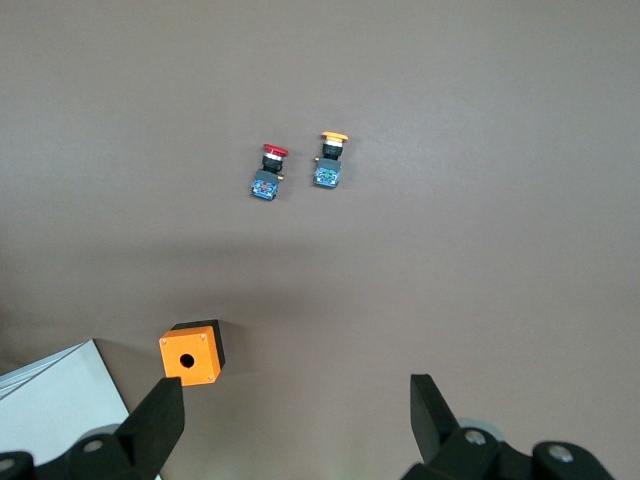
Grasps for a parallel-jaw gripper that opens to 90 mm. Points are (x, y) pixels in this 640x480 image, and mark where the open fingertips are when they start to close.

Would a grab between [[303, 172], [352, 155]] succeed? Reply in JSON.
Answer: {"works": true}

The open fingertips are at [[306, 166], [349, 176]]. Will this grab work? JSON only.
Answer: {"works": true}

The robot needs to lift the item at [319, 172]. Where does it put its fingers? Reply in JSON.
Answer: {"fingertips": [[312, 156], [347, 163]]}

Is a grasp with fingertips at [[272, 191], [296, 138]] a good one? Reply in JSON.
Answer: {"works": false, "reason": "finger_hits_object"}

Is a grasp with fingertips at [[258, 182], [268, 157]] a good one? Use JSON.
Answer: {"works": false, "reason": "too_narrow"}

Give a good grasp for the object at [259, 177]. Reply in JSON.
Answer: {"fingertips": [[253, 167], [288, 178]]}

